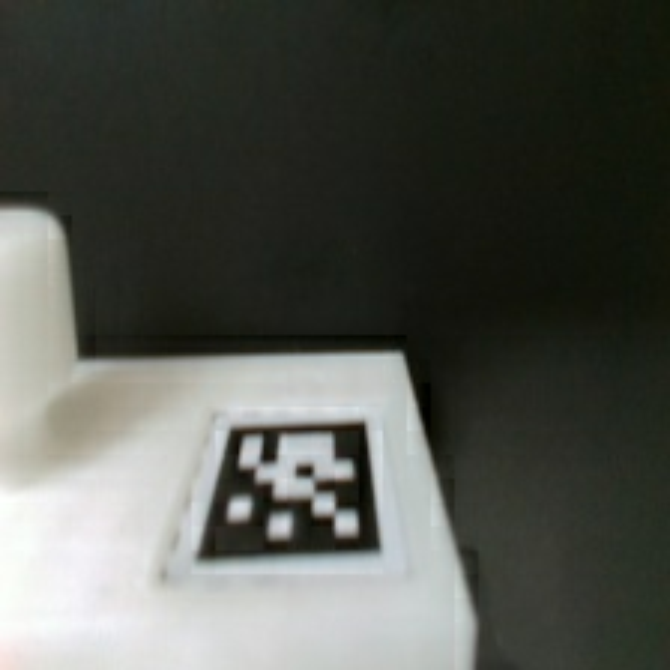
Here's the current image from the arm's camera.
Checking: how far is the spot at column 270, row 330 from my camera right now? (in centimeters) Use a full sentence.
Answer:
From the lens, the spot at column 270, row 330 is about 8.8 centimeters away.
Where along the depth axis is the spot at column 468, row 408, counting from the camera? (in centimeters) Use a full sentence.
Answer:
From the lens, the spot at column 468, row 408 is about 9.1 centimeters away.
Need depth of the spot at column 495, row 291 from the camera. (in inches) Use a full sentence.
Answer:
Measured from the camera, the spot at column 495, row 291 is 3.4 inches away.
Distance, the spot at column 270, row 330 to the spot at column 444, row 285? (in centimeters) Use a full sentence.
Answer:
As the crow flies, the spot at column 270, row 330 to the spot at column 444, row 285 is 3.2 centimeters.
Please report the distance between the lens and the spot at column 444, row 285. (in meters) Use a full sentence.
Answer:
The spot at column 444, row 285 sits 0.087 meters from the camera.
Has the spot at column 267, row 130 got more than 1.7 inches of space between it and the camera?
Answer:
Yes.
